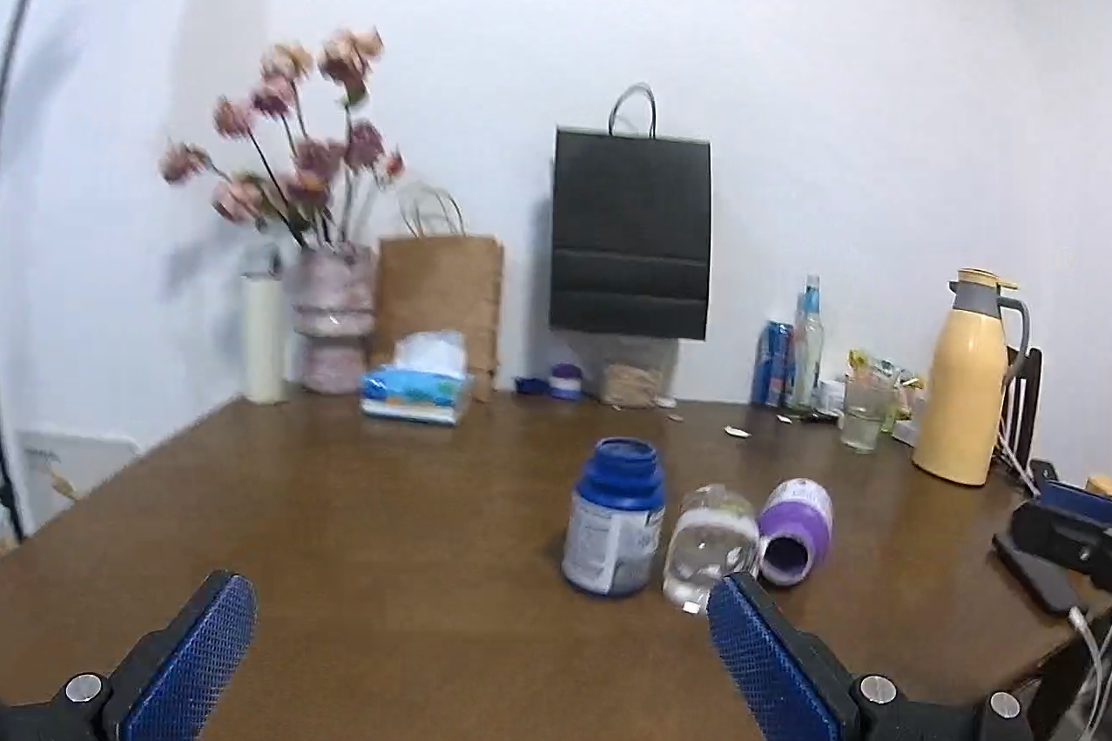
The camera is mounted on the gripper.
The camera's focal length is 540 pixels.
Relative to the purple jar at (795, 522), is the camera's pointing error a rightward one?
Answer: no
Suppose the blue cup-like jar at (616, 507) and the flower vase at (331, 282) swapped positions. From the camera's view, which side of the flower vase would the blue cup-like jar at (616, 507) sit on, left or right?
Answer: left
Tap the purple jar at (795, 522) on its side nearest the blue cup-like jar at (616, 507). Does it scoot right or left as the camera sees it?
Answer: right
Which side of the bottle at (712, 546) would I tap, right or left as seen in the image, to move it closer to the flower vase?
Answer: right
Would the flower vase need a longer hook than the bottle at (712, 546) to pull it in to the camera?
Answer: yes
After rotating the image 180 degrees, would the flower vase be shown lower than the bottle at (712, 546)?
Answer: yes
